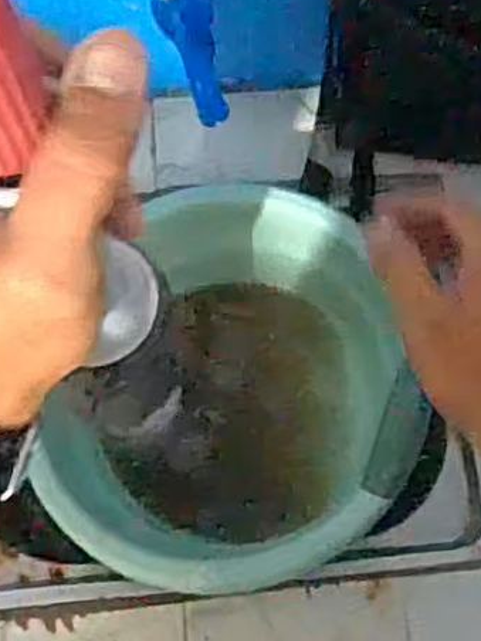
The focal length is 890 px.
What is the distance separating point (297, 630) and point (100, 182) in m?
0.580

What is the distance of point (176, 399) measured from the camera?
81.3 cm

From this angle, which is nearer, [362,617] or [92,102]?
[92,102]

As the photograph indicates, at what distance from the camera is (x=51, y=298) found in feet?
0.775

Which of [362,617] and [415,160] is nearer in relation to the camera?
[362,617]

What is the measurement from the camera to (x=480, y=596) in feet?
2.489

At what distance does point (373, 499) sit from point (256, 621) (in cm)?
13.5

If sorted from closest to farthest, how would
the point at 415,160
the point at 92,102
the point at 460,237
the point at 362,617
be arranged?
the point at 92,102 → the point at 460,237 → the point at 362,617 → the point at 415,160

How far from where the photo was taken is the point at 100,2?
646 millimetres

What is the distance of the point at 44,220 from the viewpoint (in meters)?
0.227

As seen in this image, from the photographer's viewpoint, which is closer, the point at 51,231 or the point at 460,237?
the point at 51,231

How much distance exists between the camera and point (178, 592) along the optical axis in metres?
0.736

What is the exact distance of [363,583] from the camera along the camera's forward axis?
737 mm

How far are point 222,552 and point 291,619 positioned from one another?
77 mm

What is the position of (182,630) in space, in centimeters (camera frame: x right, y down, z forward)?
(-4.6, 24.5, 72.7)

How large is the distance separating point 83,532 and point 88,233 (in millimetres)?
561

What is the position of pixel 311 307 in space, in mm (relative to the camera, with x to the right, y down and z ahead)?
(64, -13, 801)

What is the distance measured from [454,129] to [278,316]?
9.45 inches

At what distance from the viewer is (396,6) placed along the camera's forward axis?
764 mm

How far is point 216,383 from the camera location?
2.670 feet

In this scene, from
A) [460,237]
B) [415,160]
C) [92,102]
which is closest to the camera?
[92,102]

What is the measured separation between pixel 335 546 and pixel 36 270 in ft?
1.833

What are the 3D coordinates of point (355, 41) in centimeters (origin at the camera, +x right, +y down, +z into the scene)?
(10.3, -25.0, 78.3)
